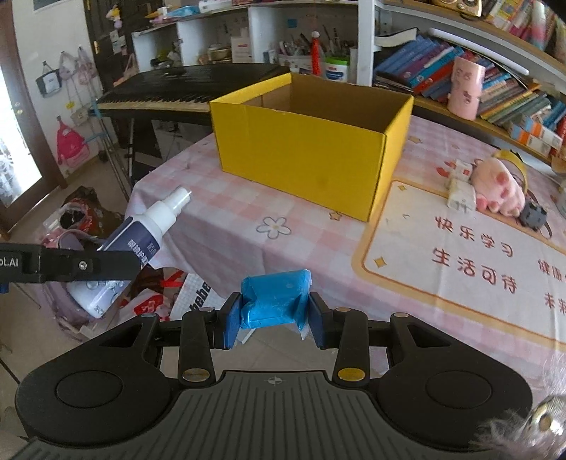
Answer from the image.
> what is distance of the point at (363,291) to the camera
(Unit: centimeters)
24.6
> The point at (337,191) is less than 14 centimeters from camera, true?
No.
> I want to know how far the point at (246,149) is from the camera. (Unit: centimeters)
34.1
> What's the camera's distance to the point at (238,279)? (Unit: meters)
0.372
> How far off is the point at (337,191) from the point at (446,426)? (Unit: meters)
0.285
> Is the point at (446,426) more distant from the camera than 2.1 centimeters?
Yes.
